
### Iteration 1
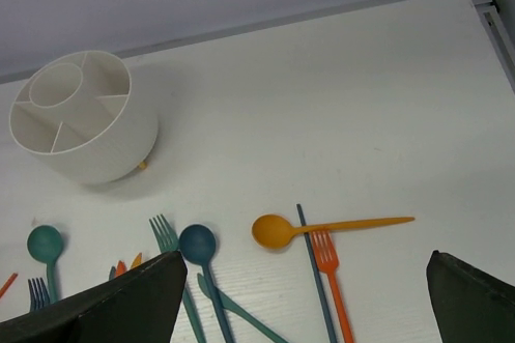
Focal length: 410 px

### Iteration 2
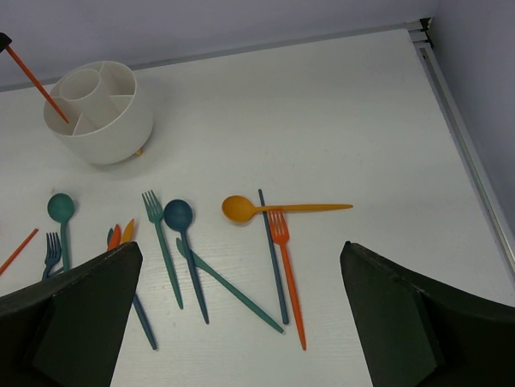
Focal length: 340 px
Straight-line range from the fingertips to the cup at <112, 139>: 396 mm.

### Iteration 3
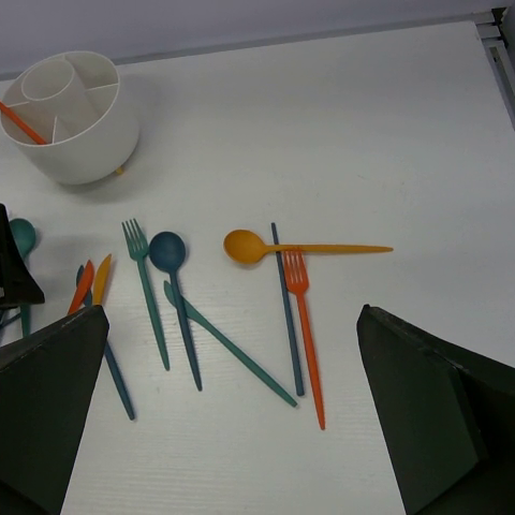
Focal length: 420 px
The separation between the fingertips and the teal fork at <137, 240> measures 359 mm.
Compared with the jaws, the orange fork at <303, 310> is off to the right.

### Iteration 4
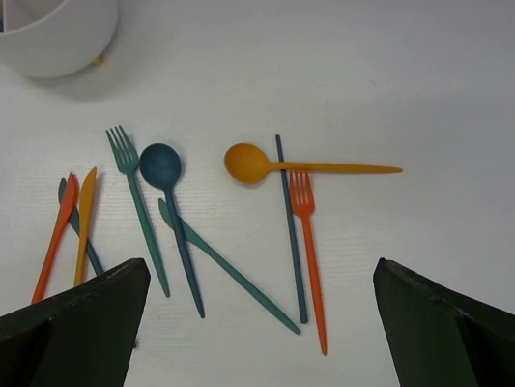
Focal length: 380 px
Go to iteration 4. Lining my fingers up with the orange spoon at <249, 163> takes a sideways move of 11 mm left.
